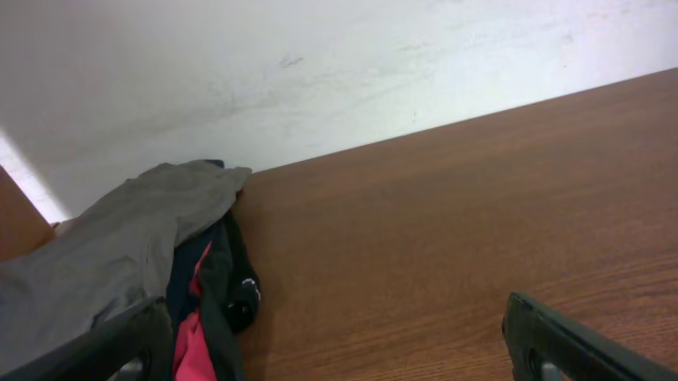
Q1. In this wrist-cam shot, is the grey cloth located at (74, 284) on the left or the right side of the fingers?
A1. Relative to my fingers, the grey cloth located at (74, 284) is on my left.

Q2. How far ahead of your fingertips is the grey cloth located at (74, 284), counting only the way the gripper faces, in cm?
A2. The grey cloth located at (74, 284) lies ahead of the gripper tips, along the gripper axis, by 17.6 cm.

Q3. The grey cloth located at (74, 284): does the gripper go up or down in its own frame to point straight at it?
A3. To aim directly at the grey cloth located at (74, 284), the end effector must shift, in its own frame, down.

